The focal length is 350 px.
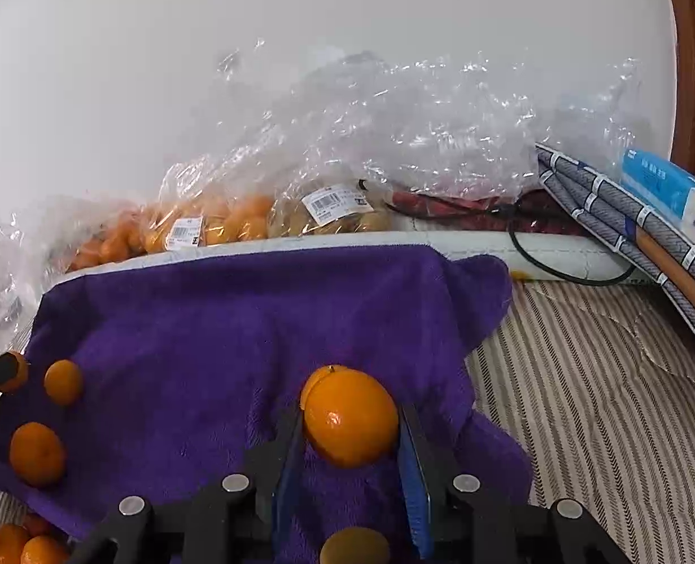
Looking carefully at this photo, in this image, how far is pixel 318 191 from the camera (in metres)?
0.30

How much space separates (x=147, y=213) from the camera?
39.3cm

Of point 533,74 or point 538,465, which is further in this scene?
point 533,74

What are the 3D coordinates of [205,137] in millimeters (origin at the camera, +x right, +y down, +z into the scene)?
(-165, -175, 360)

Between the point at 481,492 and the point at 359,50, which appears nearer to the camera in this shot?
the point at 481,492

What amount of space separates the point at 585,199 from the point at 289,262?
22.2 cm

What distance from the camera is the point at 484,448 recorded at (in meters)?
0.11

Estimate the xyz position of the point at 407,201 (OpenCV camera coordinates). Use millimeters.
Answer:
(55, -75, 312)

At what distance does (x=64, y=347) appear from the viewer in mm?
233

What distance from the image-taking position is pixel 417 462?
8.0cm

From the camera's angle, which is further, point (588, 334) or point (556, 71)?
point (556, 71)

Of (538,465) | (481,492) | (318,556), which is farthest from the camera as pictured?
(538,465)

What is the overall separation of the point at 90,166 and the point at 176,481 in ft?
1.52

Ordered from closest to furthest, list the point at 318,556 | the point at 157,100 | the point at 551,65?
the point at 318,556 < the point at 551,65 < the point at 157,100

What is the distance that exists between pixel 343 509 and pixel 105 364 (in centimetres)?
21.4

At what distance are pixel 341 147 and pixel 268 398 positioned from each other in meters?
0.24

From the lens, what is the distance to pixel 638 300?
20.7 centimetres

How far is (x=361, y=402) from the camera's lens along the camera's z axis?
0.10m

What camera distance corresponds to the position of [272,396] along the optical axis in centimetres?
17.8

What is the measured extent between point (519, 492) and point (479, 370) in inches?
3.66

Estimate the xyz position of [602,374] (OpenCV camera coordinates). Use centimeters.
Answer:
(15.5, 5.1, 16.4)

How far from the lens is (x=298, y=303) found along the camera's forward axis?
235 mm

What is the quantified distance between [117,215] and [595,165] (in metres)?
0.57
